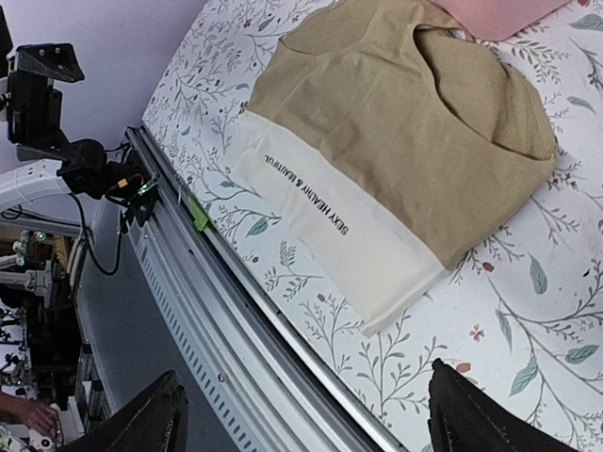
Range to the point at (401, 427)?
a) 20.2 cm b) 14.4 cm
a
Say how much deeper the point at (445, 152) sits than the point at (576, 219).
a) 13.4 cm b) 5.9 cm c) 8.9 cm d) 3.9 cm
b
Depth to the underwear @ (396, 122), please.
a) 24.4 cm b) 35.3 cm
a
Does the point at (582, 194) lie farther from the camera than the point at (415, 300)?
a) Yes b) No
b
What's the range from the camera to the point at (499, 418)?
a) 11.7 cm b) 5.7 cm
b
